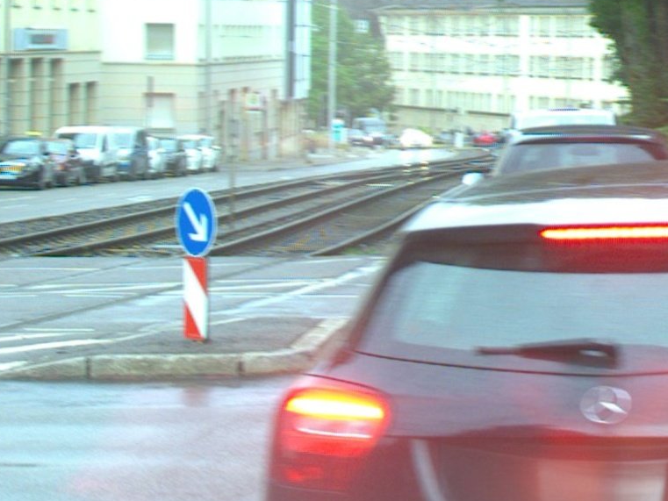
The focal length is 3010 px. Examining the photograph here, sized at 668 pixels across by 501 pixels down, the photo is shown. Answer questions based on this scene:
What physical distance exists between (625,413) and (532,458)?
0.20 m

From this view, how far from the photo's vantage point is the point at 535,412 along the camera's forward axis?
590 centimetres

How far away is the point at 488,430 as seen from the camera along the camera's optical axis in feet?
19.6

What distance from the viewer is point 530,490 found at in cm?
582

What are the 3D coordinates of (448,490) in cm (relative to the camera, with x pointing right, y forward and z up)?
(23, 604, -48)

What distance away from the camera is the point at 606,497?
5.79 meters

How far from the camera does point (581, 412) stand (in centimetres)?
589

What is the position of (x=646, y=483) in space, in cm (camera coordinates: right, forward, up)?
(59, 571, -44)

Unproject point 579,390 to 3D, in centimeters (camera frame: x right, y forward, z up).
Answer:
(47, 576, -27)

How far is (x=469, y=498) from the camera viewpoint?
5912mm

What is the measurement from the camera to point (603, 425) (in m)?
5.82

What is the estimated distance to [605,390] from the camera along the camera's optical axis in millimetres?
5841

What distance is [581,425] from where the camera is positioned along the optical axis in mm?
5836
